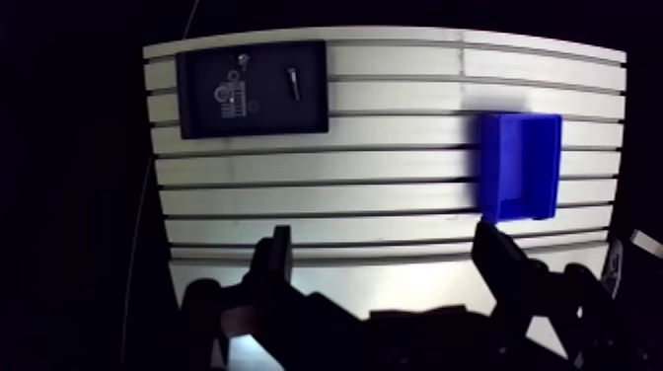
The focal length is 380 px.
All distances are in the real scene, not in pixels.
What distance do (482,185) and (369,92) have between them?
0.218 meters

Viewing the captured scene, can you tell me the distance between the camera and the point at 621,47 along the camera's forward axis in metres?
1.133

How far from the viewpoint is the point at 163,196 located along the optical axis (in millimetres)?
570

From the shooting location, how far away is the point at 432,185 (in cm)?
54.5

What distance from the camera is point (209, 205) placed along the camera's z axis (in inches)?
22.49

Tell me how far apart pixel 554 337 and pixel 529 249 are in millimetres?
233

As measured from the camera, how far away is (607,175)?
0.529 m

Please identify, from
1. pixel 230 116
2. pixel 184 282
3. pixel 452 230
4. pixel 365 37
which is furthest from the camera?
pixel 184 282

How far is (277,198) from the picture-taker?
563mm

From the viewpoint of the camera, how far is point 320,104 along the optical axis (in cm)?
51.3

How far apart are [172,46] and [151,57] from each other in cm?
3.8

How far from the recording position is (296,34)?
1.618 ft

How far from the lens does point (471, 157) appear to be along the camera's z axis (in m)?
0.530

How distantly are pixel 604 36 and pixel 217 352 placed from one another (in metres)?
1.722

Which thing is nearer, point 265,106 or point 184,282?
point 265,106

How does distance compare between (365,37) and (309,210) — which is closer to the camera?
(365,37)

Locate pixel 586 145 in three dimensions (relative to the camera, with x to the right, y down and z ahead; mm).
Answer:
(454, -74, 518)

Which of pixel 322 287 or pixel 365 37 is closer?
pixel 365 37

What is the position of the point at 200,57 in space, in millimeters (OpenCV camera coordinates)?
(-166, -188, 501)

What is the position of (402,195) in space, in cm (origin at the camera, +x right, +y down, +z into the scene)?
(12.6, 0.9, 55.3)

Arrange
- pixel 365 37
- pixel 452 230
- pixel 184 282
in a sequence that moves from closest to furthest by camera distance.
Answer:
pixel 365 37 < pixel 452 230 < pixel 184 282

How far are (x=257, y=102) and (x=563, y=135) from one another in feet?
1.582

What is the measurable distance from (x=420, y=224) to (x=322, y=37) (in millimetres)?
311
